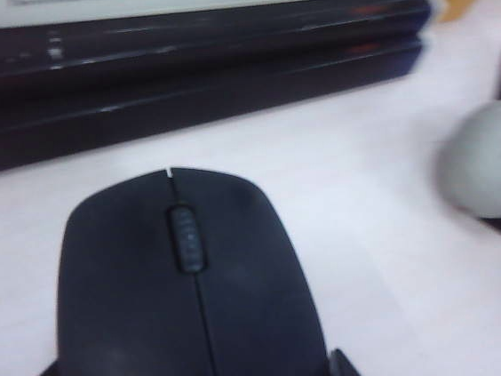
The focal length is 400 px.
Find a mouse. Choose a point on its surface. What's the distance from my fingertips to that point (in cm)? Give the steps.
Where the fingertips would meet: at (206, 353), depth ~ 9.5 cm
Mouse: at (186, 306), depth ~ 8.8 cm
Ahead = object depth - fingertip depth = 8.8 - 9.5 = -0.7 cm
Right of the fingertips ~ -0.4 cm
Down from the fingertips ~ -1.3 cm
Total distance = sqrt(ahead**2 + right**2 + down**2) = sqrt((-0.7)**2 + (-0.4)**2 + (-1.3)**2) = 1.5 cm
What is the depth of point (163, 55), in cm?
18.6
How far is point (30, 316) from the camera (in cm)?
16.5
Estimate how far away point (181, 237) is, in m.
0.096
